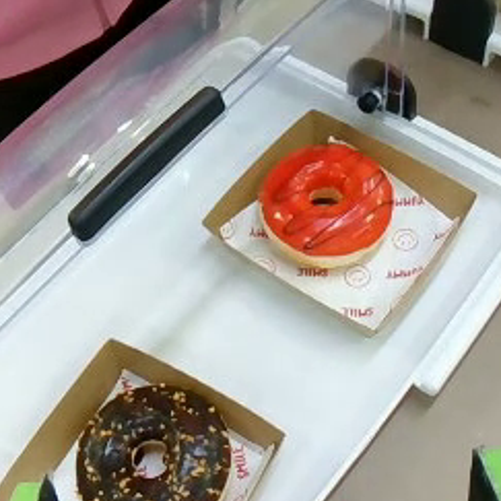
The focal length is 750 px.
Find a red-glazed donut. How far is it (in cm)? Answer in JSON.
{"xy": [326, 196], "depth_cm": 51.1}
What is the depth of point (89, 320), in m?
0.502
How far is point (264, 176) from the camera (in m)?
0.532
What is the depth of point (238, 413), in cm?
43.9
